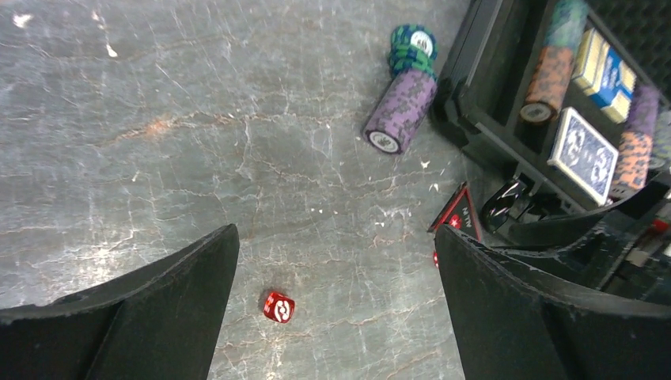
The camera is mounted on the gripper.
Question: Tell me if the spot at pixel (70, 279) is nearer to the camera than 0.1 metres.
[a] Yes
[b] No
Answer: [b]

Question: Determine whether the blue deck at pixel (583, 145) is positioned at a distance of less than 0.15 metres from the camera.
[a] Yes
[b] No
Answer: [b]

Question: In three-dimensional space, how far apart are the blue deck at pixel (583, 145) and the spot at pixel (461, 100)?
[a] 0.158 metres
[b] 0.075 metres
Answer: [a]

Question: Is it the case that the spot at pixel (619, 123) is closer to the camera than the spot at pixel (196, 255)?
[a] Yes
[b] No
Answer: [b]

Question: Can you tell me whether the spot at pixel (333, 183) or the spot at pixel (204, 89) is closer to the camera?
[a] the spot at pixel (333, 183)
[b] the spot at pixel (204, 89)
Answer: [b]

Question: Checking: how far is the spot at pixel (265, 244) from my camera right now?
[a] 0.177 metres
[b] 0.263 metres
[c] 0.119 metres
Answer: [b]

